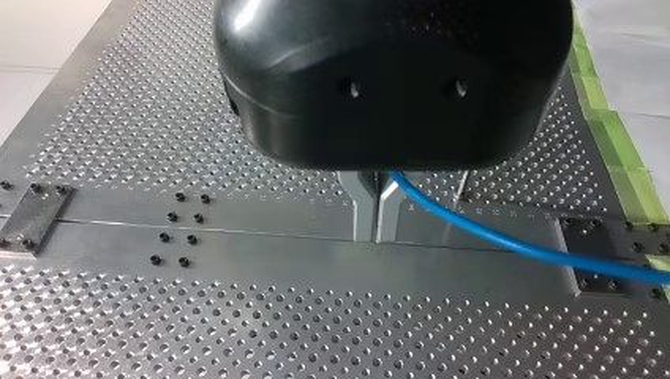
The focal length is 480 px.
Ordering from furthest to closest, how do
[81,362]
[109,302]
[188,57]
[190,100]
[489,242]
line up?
[188,57]
[190,100]
[489,242]
[109,302]
[81,362]

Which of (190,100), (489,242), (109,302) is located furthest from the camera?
(190,100)

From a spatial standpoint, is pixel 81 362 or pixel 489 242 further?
pixel 489 242

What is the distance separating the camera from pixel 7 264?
1.668 feet

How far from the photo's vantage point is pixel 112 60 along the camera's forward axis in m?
0.76

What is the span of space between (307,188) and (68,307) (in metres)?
0.28

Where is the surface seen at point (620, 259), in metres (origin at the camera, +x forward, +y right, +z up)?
(0.531, 0.308, -0.061)

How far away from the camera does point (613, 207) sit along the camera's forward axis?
1.908ft

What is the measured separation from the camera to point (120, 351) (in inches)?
17.72

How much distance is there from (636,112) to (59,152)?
2.624ft

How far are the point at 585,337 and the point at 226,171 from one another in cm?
44.1

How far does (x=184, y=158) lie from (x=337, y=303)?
0.28 metres

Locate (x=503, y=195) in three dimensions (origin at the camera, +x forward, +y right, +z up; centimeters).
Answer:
(59.0, 20.0, 1.2)

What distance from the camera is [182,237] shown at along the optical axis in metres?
0.54

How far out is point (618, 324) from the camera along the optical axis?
48.1 centimetres

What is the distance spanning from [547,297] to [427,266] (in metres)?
0.13

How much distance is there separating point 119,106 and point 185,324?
37.1 centimetres

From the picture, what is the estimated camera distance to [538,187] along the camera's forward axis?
0.60 metres

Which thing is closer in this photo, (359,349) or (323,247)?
(359,349)

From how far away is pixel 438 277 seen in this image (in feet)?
1.68

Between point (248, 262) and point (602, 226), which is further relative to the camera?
point (602, 226)

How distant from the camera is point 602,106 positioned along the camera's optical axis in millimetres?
708

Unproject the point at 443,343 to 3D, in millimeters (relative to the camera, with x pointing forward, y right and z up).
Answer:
(463, 99, -134)
